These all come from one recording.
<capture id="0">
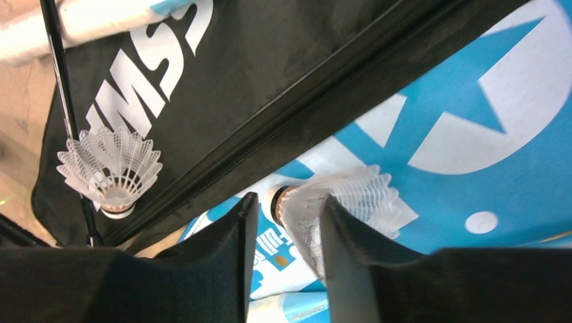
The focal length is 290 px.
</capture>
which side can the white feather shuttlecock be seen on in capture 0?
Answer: left
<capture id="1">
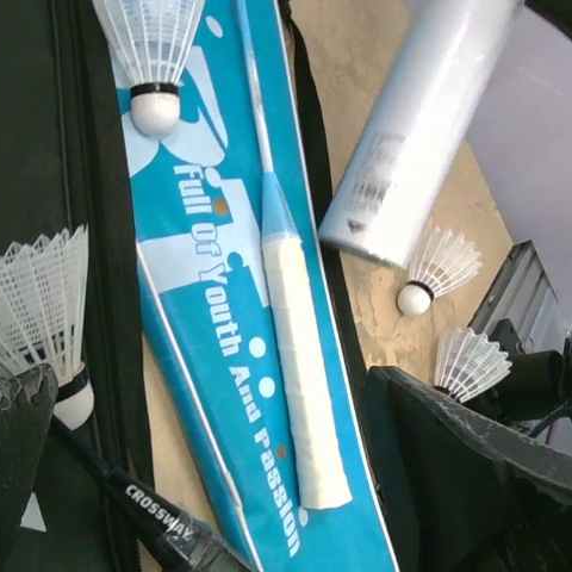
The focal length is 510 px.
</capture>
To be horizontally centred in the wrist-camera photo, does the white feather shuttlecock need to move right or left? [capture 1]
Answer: left
